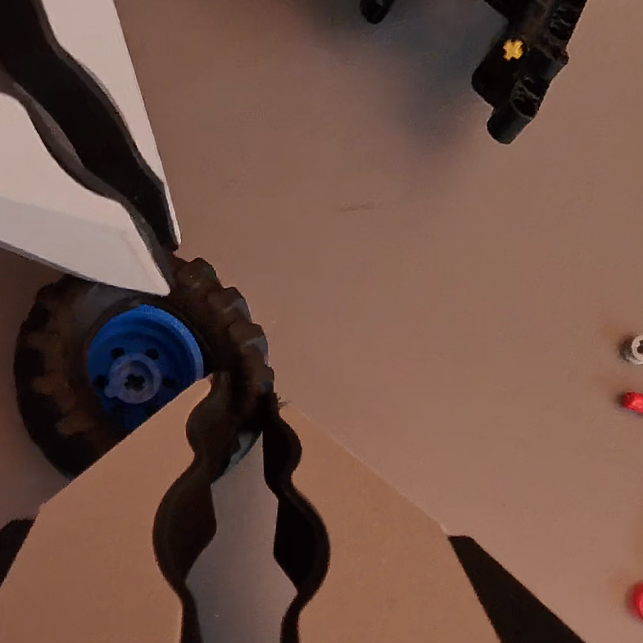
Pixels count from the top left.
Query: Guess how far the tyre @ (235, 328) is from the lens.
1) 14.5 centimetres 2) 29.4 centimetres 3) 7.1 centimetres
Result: 1) 14.5 centimetres
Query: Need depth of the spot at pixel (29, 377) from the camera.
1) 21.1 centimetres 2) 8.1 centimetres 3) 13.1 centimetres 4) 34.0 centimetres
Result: 3) 13.1 centimetres
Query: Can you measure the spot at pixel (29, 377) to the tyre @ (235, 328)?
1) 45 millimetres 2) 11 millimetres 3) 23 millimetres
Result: 1) 45 millimetres
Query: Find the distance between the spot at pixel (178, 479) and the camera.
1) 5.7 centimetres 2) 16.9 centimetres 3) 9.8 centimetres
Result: 3) 9.8 centimetres
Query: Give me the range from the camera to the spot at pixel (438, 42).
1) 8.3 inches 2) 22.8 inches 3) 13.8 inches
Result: 1) 8.3 inches
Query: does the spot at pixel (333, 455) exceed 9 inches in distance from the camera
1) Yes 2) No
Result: 2) No
